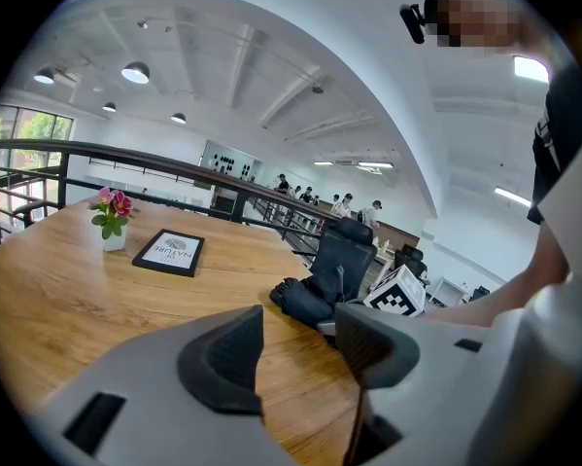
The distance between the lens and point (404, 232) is 3.81 meters.
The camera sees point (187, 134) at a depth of 3.92 meters.
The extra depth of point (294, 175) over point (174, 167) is 4.09 meters.
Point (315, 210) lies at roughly 1.17 meters from the camera.
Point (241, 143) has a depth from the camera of 4.63 meters.
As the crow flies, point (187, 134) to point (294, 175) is 4.08 meters.
